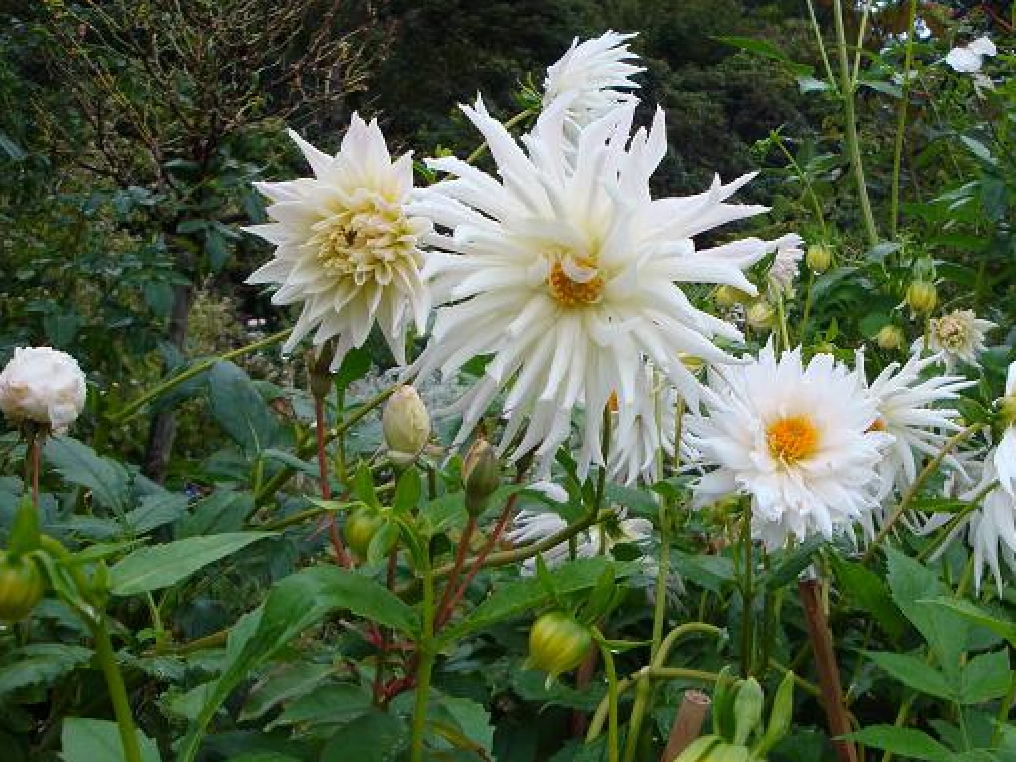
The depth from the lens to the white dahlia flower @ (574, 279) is 67 cm.
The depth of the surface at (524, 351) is 68 cm.
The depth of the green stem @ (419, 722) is 61 cm.
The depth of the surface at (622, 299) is 67 cm.
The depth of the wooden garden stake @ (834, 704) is 73 cm.
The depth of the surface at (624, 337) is 66 cm.
